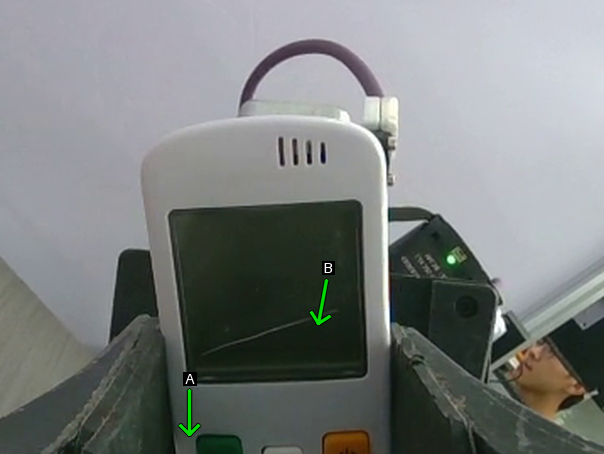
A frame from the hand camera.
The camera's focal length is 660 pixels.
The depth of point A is 5.0 inches.
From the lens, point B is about 4.8 inches away.
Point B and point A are 1.3 inches apart.
